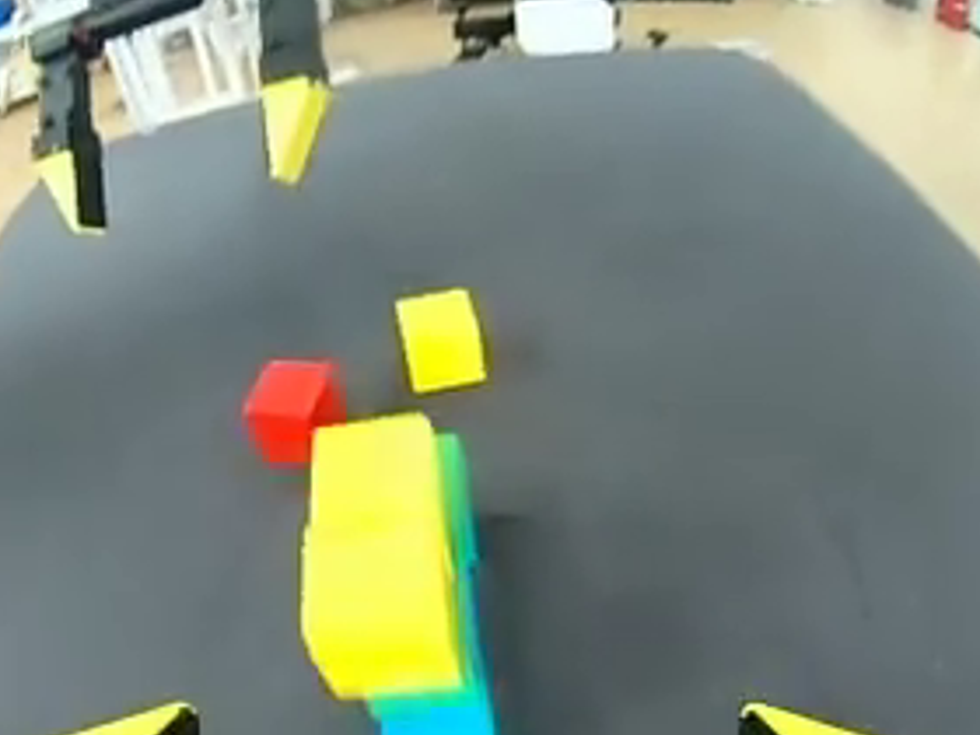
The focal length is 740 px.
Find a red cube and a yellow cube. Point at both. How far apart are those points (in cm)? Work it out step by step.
Red cube: at (299, 393), depth: about 28.4 cm
Yellow cube: at (439, 323), depth: about 30.4 cm
Offset across the image: about 6.2 cm
Depth offset = 30.4 - 28.4 = 2.0 cm
Straight-line distance = sqrt(offset across the image^2 + depth offset^2) = sqrt(6.2^2 + 2.0^2) = 6.5 cm
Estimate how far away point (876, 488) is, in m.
0.265
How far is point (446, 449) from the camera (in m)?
0.218
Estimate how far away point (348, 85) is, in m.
0.582
